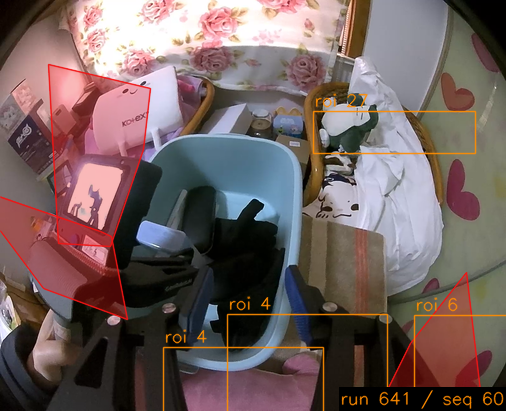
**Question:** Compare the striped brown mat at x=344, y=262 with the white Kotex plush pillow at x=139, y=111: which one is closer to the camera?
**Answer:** the striped brown mat

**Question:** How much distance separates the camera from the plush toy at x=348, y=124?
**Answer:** approx. 51.8 cm

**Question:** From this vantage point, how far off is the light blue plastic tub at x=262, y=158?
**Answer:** approx. 33.8 cm

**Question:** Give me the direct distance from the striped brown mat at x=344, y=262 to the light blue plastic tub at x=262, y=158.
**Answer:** approx. 26.3 cm

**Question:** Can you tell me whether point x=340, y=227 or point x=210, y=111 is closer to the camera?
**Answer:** point x=340, y=227

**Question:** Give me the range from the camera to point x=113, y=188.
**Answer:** approx. 10.6 cm

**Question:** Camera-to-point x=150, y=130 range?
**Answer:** approx. 56.0 cm

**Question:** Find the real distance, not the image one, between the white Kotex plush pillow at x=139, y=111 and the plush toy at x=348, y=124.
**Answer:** approx. 71.4 cm

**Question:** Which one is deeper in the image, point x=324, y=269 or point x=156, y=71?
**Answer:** point x=156, y=71

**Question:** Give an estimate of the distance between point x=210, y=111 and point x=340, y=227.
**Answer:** approx. 73.9 cm

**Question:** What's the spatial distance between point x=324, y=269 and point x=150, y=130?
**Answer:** approx. 67.1 cm

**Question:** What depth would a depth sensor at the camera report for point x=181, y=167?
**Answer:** approx. 36.5 cm

